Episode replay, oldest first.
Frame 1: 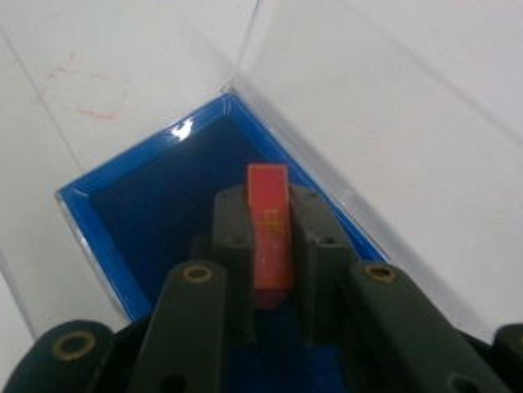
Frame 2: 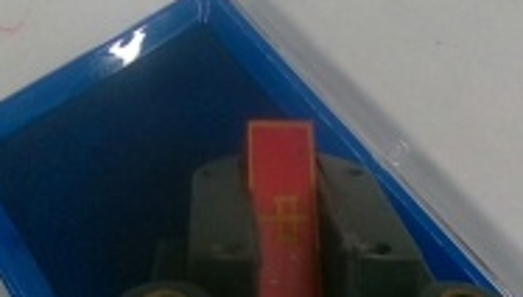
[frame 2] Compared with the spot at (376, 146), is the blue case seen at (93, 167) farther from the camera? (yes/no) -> No.
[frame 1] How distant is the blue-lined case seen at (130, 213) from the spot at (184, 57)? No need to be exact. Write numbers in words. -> Four inches.
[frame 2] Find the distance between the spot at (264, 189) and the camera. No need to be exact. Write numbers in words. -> Four inches.
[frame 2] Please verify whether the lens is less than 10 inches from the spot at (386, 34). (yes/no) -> Yes.
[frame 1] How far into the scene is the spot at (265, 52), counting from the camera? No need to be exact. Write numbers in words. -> Seven inches.
